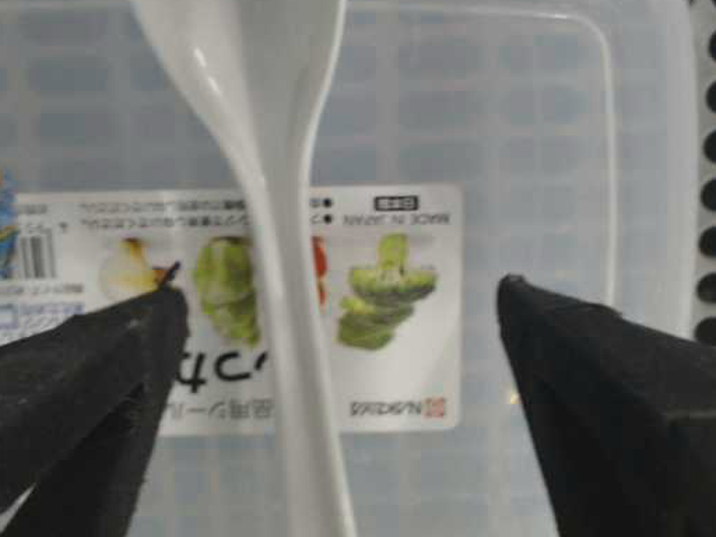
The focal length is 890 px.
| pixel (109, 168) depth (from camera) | 183 mm |
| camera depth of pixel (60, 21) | 175 mm |
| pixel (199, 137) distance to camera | 182 mm |
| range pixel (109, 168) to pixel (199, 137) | 20 mm |
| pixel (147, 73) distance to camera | 178 mm |
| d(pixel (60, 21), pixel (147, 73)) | 19 mm |
